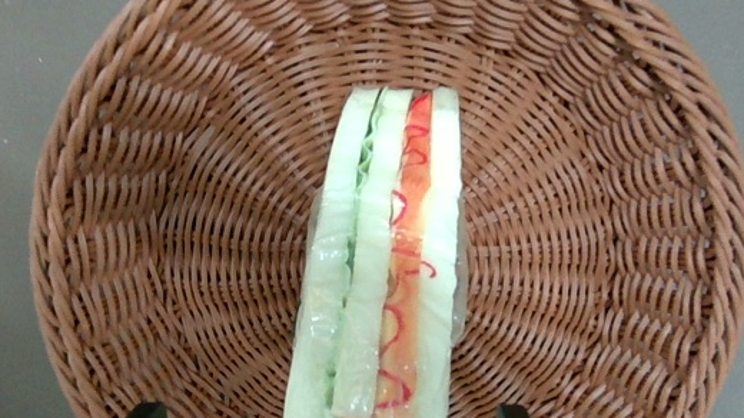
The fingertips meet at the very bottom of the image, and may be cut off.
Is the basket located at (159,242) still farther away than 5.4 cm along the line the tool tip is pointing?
Yes

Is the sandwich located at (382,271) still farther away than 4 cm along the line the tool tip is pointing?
No

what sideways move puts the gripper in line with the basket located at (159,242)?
Relative to the jaws, the side-to-side position of the basket located at (159,242) is 0.093 m left.

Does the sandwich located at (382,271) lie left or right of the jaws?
Compared with the jaws, the sandwich located at (382,271) is off to the right.

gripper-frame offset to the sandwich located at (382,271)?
The hand-frame displacement from the fingertips to the sandwich located at (382,271) is 0.014 m right, 0.036 m up and 0.027 m forward.

